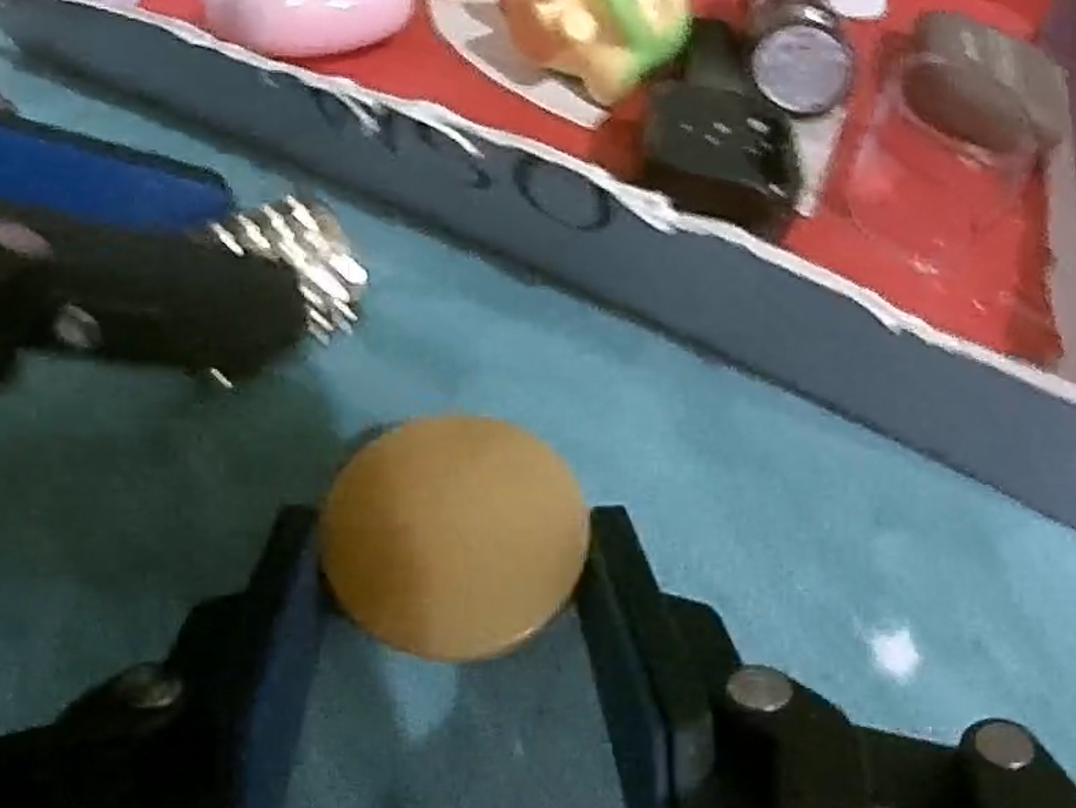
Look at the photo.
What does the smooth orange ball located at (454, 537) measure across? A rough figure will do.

Maybe 4 centimetres.

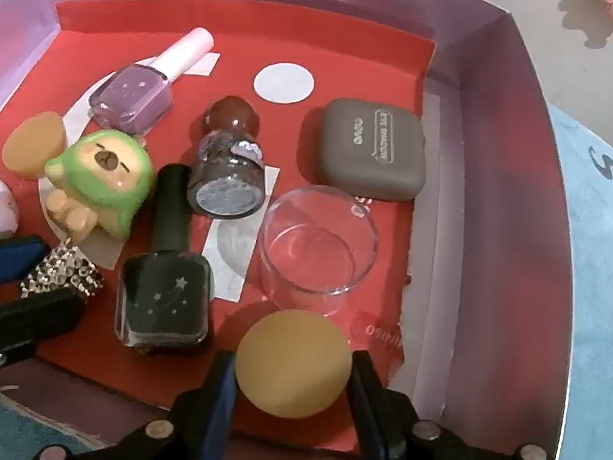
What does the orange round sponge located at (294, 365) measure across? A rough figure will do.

Maybe 4 centimetres.

